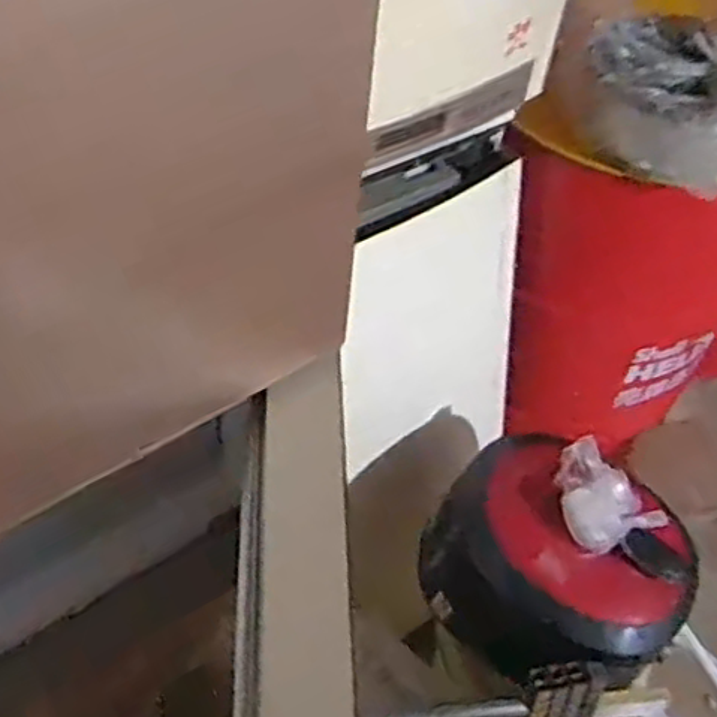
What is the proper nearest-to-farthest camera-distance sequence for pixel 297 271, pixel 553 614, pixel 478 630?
pixel 297 271, pixel 553 614, pixel 478 630

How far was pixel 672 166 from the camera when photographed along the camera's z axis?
4.027 ft

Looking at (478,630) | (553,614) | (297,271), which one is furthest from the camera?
(478,630)

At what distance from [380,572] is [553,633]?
1.231 ft

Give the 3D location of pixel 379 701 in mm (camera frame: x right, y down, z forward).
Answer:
(33, 540, 1423)

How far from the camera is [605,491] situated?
1.18 m

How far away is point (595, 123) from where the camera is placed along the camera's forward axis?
1.27 meters

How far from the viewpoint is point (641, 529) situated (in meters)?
1.17

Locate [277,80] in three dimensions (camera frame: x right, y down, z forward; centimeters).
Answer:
(-5.9, -20.4, 66.5)

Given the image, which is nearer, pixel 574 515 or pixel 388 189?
pixel 574 515

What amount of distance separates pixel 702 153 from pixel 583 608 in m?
0.61

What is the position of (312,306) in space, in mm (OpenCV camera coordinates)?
(-41, -46, 804)

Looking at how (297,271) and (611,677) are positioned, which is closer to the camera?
(297,271)

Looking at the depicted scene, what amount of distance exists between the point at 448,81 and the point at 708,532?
1.09 meters

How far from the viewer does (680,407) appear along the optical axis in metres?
2.20

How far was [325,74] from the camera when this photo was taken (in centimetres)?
64.6

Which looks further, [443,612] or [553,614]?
[443,612]

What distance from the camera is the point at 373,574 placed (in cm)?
149.7

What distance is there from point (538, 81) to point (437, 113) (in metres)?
0.16

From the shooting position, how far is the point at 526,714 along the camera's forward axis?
114.3cm

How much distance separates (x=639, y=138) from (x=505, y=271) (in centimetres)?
27.2

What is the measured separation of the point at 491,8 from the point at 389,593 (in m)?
0.90

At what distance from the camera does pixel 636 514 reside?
116.6 cm
